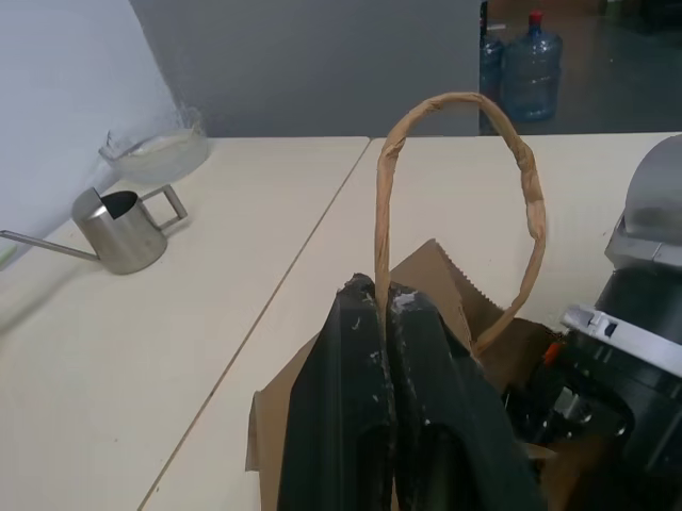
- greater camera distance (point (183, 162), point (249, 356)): point (183, 162)
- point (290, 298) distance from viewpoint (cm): 39.9
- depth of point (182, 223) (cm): 55.4
